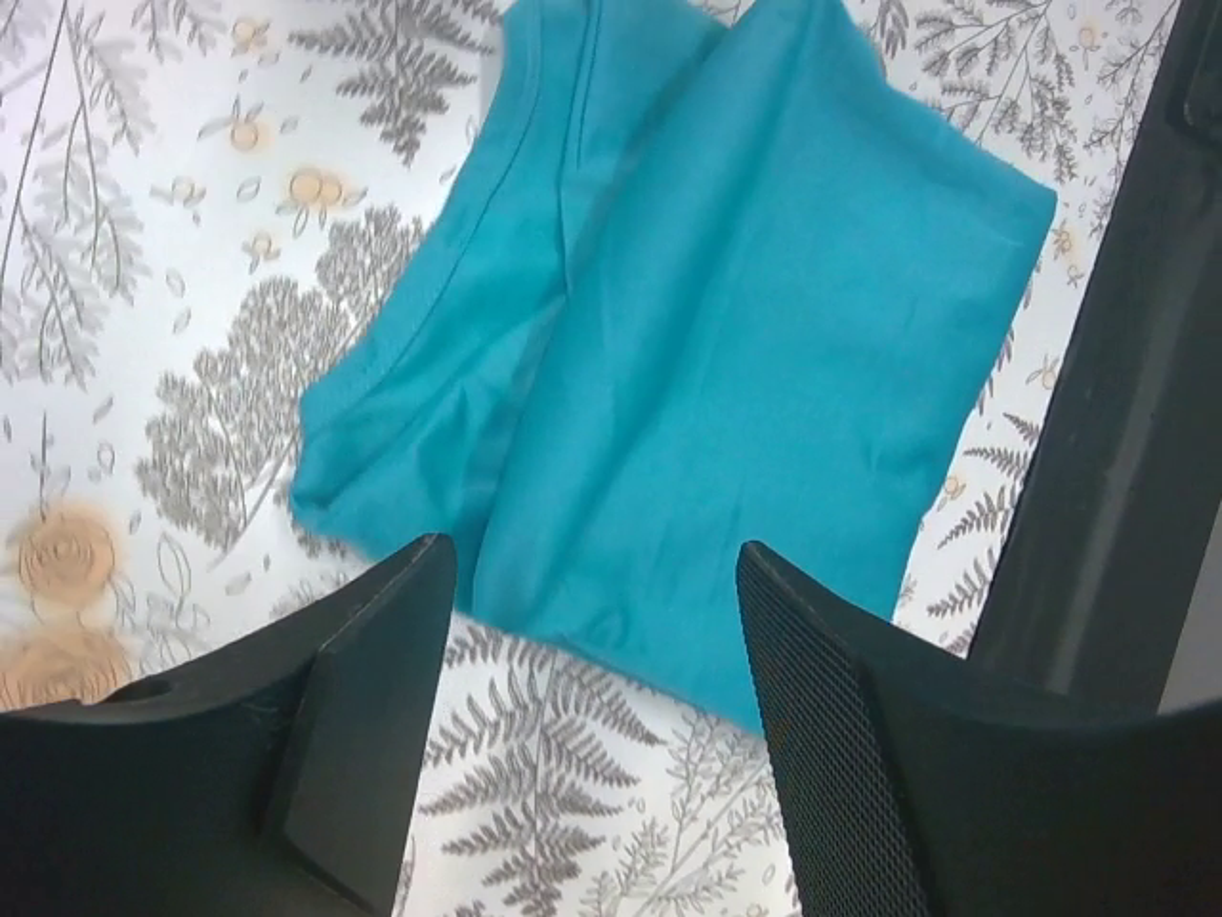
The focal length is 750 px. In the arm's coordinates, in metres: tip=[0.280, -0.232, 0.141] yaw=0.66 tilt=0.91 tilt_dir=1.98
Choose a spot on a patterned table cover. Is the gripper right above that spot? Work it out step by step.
Patterned table cover: pixel (226, 170)
Spot straight below the gripper: (507, 521)
Error right in the picture ≈ -0.086 m
Error up in the picture ≈ 0.112 m
Picture right, in the arm's axes = (cos(yaw), sin(yaw)) = (cos(0.66), sin(0.66)) = (0.790, 0.613)
Picture up, in the arm's axes = (-sin(yaw), cos(yaw)) = (-0.613, 0.790)
Move = error right × picture right + error up × picture up = -0.086 × (0.790, 0.613) + 0.112 × (-0.613, 0.790) = (-0.137, 0.036) m
Target = tip + move = (0.280, -0.232) + (-0.137, 0.036) = (0.143, -0.196) m
Length of the move = √((-0.137)² + 0.036²) = 0.142 m
Lined up (within 0.02 m)? 0.142 ≥ 0.02, so no
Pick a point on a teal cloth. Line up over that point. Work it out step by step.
Teal cloth: pixel (739, 348)
Spot straight below the gripper: (507, 521)
Error right in the picture ≈ 0.085 m
Error up in the picture ≈ 0.059 m
Picture right, in the arm's axes = (cos(yaw), sin(yaw)) = (cos(0.66), sin(0.66)) = (0.790, 0.613)
Picture up, in the arm's axes = (-sin(yaw), cos(yaw)) = (-0.613, 0.790)
Move = error right × picture right + error up × picture up = 0.085 × (0.790, 0.613) + 0.059 × (-0.613, 0.790) = (0.031, 0.099) m
Target = tip + move = (0.280, -0.232) + (0.031, 0.099) = (0.311, -0.133) m
Length of the move = √(0.031² + 0.099²) = 0.104 m
Already lined up (within 0.02 m)? 0.104 ≥ 0.02, so no
